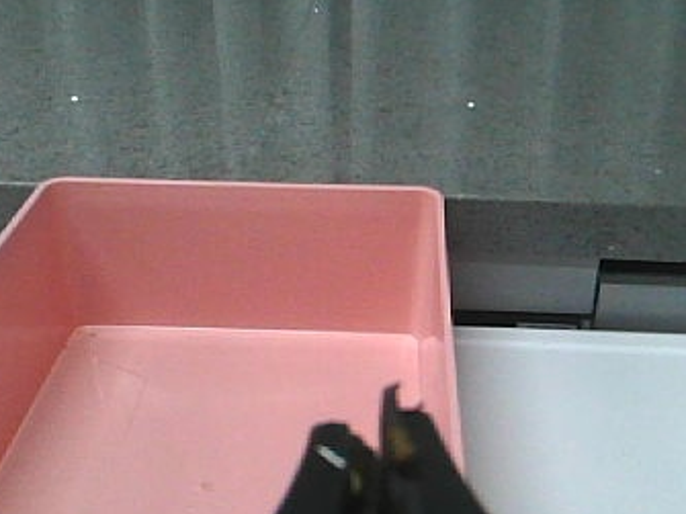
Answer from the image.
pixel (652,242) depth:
24.2 inches.
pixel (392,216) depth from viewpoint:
23.5 inches.
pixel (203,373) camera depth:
23.6 inches.
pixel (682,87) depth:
31.5 inches.
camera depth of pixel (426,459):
4.0 inches.
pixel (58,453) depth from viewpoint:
21.1 inches.
